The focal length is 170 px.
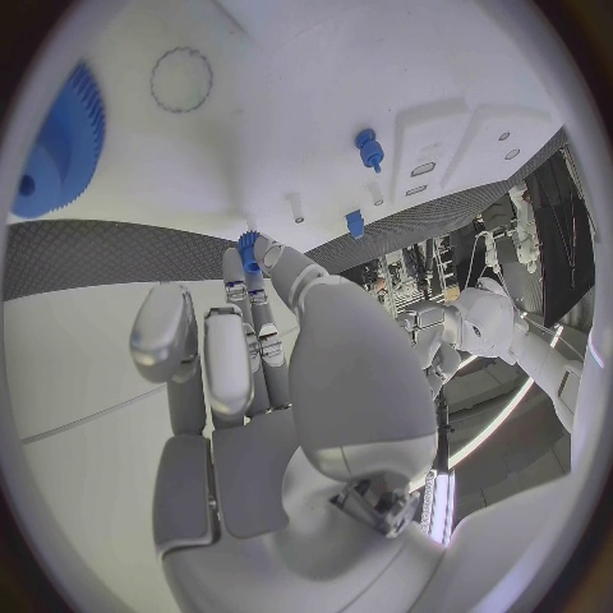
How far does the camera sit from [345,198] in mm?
157

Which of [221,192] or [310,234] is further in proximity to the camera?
[310,234]

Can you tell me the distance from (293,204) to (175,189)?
0.090 metres

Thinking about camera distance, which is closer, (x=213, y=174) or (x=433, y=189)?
(x=213, y=174)

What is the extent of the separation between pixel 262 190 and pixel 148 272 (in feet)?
0.514

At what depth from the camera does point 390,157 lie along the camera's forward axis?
105 mm

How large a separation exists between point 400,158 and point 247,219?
135 millimetres

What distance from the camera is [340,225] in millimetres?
221

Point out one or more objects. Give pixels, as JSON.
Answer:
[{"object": "blue gear", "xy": [58, 142]}]

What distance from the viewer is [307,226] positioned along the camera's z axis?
0.636ft

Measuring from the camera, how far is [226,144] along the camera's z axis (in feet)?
0.225

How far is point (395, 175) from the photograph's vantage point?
4.99 inches

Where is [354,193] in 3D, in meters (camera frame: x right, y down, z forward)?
(0.052, -0.088, 0.150)

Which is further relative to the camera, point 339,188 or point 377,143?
point 339,188

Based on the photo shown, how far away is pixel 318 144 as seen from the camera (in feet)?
0.286

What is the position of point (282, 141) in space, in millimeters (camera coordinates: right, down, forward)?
(-10, -73, 79)

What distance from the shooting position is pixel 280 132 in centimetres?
7.3

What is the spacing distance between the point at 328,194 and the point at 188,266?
0.579 feet
